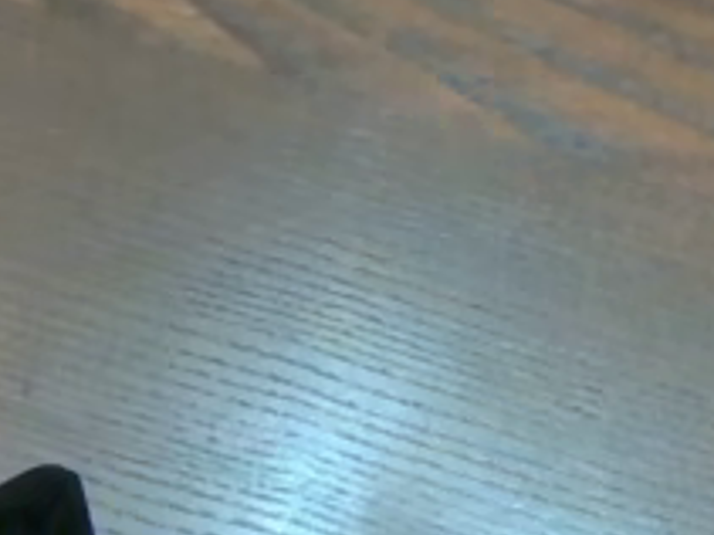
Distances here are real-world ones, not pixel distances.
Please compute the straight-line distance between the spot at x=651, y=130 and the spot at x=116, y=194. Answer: Around 144mm.
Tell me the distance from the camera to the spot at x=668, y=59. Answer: Around 279mm.
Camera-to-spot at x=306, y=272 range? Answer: Approximately 309mm.
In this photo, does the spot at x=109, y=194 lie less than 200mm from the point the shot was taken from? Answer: nope
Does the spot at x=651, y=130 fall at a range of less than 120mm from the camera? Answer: nope
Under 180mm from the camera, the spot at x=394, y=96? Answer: nope
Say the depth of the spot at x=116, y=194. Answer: The depth is 316mm.
